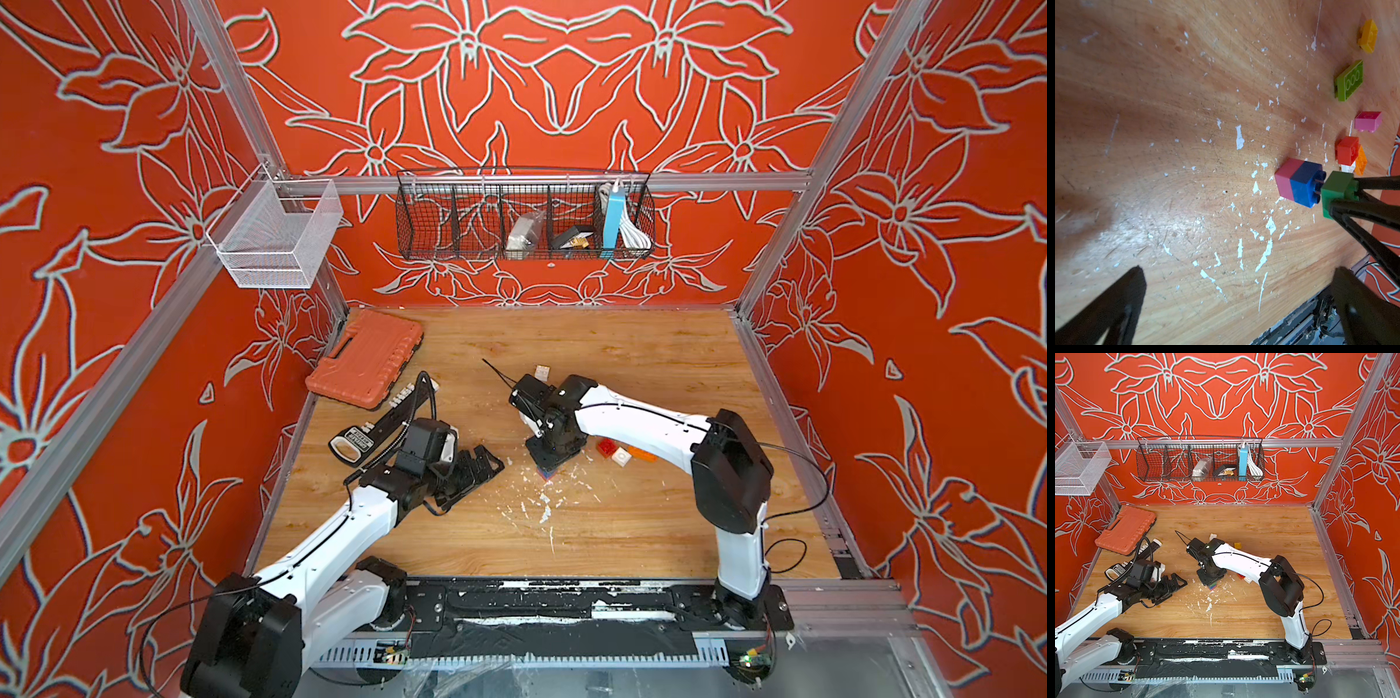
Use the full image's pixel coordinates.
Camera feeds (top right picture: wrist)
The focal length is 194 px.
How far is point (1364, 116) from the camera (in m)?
0.333
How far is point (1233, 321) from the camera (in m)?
0.210
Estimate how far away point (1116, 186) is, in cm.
11.1
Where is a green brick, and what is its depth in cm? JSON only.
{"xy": [1338, 191], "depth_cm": 17.0}
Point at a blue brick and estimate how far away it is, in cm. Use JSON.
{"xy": [1306, 186], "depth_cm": 18.4}
